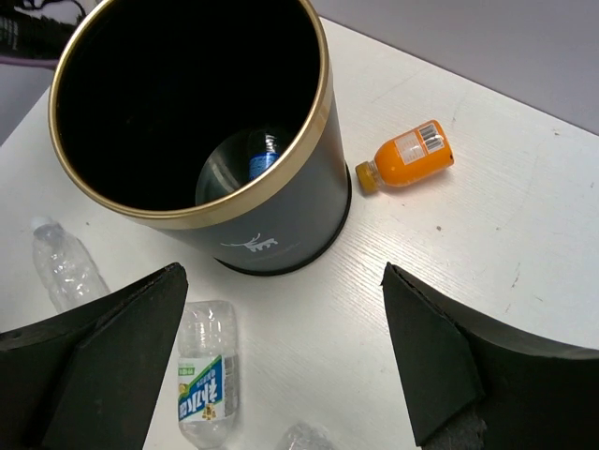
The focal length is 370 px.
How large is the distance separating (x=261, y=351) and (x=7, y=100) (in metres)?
0.638

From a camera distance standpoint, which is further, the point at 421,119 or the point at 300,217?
the point at 421,119

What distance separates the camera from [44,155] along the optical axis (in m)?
0.630

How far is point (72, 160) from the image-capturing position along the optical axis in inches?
10.82

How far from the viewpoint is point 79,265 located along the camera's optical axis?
563 millimetres

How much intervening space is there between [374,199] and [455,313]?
42.8cm

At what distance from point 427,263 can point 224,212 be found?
319 millimetres

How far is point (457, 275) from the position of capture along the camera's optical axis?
468 millimetres

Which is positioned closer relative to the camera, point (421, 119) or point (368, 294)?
point (368, 294)

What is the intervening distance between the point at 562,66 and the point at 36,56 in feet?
2.072

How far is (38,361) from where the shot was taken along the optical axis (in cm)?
6.6

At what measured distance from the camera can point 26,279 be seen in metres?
0.573

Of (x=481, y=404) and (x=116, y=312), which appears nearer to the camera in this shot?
(x=481, y=404)

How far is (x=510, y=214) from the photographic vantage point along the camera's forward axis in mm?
476

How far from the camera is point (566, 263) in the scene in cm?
45.1

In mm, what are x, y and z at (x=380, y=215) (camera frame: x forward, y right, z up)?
(504, 111, 21)

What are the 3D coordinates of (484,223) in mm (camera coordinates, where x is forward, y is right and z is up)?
(479, 243, 9)

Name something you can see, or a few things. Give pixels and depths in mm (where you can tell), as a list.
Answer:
- white-label bottle [206,380]: 426 mm
- bare clear bottle [65,267]
- orange bottle [412,155]: 452 mm
- bin [281,225]: 327 mm
